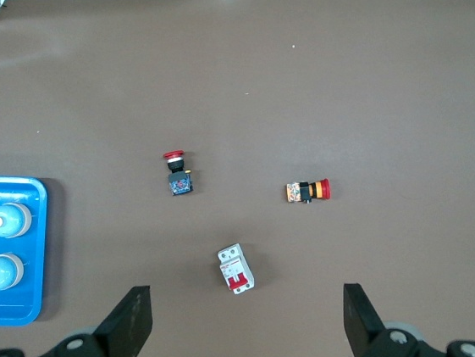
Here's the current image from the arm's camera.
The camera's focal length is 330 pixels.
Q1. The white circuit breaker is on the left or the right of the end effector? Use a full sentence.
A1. The white circuit breaker is positioned to the gripper's left.

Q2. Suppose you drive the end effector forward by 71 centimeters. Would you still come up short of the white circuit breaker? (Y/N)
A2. N

